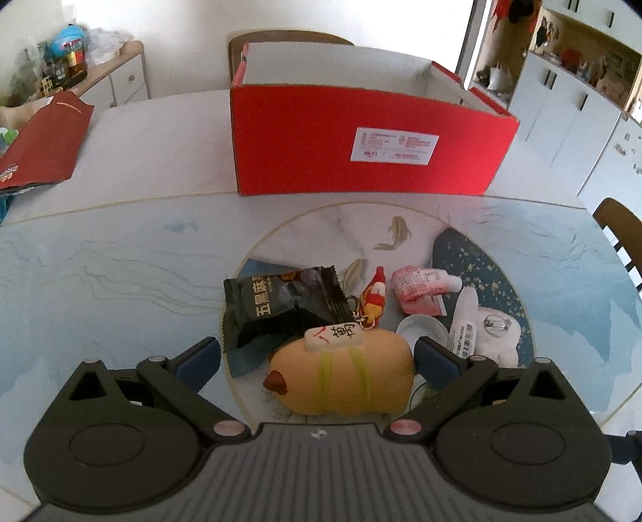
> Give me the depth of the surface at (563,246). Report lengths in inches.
10.9 in
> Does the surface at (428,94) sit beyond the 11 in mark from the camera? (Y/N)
Y
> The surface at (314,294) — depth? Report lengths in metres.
0.178 m
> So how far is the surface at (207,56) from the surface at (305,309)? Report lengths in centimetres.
111.5 cm
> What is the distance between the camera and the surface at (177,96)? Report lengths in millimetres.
423 mm
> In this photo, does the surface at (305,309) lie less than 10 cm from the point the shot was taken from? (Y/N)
N
